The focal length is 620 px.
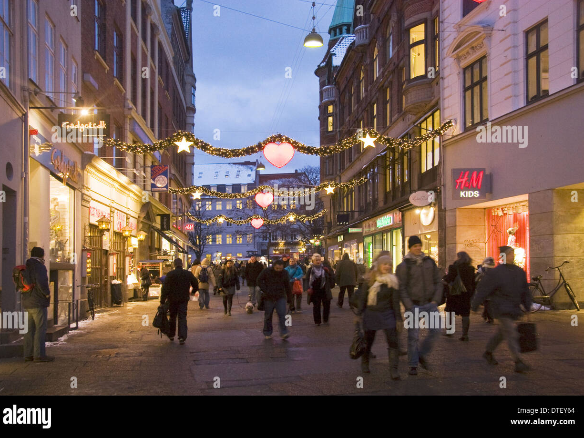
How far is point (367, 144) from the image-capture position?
19246 millimetres

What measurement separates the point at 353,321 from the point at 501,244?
309 inches

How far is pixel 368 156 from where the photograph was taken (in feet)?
125

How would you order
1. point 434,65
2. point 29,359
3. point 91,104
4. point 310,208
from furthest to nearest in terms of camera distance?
point 310,208
point 434,65
point 91,104
point 29,359

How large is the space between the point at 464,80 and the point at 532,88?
14.5 feet

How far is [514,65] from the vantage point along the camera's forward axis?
1855 centimetres

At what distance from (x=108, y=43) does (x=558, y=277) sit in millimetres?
18026

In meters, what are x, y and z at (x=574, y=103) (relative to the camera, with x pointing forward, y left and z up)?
(15.69, -7.08, 2.90)

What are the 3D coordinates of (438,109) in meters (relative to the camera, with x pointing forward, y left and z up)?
(24.64, -5.79, 4.30)

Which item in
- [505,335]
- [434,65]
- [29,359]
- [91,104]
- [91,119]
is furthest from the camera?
[434,65]

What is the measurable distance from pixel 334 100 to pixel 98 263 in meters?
33.3

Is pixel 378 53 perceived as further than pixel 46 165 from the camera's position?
Yes

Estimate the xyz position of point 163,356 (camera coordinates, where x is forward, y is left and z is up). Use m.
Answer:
(10.58, 2.18, -2.33)

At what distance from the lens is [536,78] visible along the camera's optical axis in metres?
17.7

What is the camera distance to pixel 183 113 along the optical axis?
55578mm

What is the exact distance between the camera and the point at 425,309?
8.23 m

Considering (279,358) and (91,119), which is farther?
(91,119)

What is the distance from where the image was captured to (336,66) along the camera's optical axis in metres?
52.0

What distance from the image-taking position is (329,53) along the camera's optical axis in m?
55.1

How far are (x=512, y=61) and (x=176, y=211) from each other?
35.6 metres

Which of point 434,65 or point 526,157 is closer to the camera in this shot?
point 526,157

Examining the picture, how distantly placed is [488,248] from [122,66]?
55.6ft
